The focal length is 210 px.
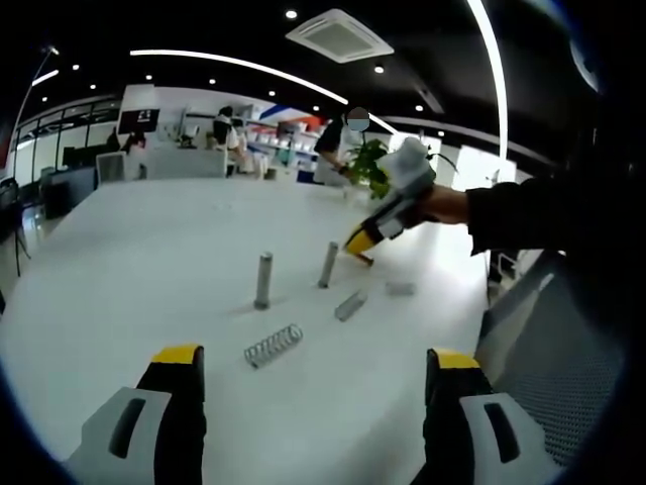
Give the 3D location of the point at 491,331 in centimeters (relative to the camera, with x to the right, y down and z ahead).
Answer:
(26.6, 12.8, 24.0)

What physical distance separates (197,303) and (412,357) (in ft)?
0.735

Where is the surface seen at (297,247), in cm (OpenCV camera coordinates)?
(-4.4, -0.6, 38.0)

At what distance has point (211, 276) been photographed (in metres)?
0.237

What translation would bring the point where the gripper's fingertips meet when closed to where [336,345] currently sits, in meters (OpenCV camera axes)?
(0.010, 0.030, 0.070)

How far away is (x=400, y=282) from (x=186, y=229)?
39.3cm

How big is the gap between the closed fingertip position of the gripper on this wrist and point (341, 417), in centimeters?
6.0

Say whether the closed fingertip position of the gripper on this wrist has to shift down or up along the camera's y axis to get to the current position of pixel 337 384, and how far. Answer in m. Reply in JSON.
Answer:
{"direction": "down", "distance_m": 0.047}

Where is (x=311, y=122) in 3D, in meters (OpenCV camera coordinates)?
(-0.259, -3.182, 4.672)

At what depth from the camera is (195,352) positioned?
0.079 metres

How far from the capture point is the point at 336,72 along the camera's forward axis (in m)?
2.974

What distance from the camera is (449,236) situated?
34.15 inches

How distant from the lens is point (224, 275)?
247 millimetres

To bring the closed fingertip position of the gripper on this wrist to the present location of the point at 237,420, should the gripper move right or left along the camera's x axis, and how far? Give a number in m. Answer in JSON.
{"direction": "left", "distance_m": 0.057}

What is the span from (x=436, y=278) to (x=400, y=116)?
4.914 meters

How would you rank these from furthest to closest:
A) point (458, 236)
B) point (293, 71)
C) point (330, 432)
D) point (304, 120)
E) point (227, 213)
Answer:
point (304, 120) > point (293, 71) > point (458, 236) > point (227, 213) > point (330, 432)

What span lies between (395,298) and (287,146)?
4685 millimetres

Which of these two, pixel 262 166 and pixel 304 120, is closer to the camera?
pixel 262 166

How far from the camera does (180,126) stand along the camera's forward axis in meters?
3.190

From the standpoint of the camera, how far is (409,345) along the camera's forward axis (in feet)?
0.654

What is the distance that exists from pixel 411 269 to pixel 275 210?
15.56 inches

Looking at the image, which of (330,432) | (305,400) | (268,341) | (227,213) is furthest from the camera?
(227,213)

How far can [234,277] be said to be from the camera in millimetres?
249

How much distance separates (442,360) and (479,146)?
5242 millimetres

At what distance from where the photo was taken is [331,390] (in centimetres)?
13.8

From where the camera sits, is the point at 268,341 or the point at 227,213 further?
the point at 227,213
